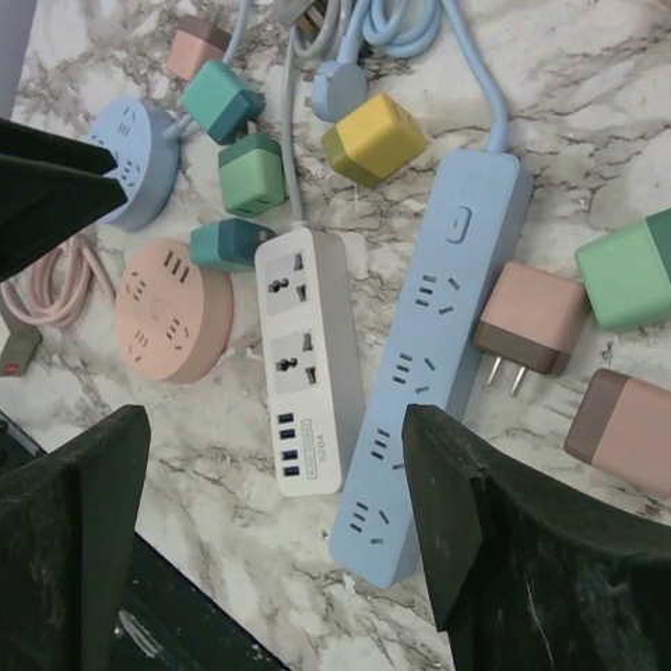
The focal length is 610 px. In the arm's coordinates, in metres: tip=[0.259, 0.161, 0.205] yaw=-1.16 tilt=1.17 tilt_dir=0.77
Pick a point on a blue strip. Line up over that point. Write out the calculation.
Blue strip: pixel (428, 336)
Going straight down, the gripper lands at: (542, 424)
Offset right in the image ≈ -0.045 m
Offset up in the image ≈ 0.046 m
Image right, in the arm's axes = (cos(yaw), sin(yaw)) = (cos(-1.16), sin(-1.16)) = (0.399, -0.917)
Image up, in the arm's axes = (-sin(yaw), cos(yaw)) = (0.917, 0.399)
Move = offset right × image right + offset up × image up = -0.045 × (0.399, -0.917) + 0.046 × (0.917, 0.399) = (0.024, 0.060) m
Goal = tip + move = (0.259, 0.161) + (0.024, 0.060) = (0.283, 0.221) m
Length of the move = √(0.024² + 0.060²) = 0.065 m
Lined up already (within 0.02 m)? 0.065 ≥ 0.02, so no
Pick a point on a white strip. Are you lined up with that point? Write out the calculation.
White strip: pixel (306, 350)
Going straight down, the gripper lands at: (542, 424)
Offset right in the image ≈ -0.123 m
Offset up in the image ≈ 0.046 m
Image right, in the arm's axes = (cos(yaw), sin(yaw)) = (cos(-1.16), sin(-1.16)) = (0.399, -0.917)
Image up, in the arm's axes = (-sin(yaw), cos(yaw)) = (0.917, 0.399)
Move = offset right × image right + offset up × image up = -0.123 × (0.399, -0.917) + 0.046 × (0.917, 0.399) = (-0.007, 0.131) m
Goal = tip + move = (0.259, 0.161) + (-0.007, 0.131) = (0.252, 0.292) m
Length of the move = √((-0.007)² + 0.131²) = 0.131 m
Lined up (within 0.02 m)? 0.131 ≥ 0.02, so no
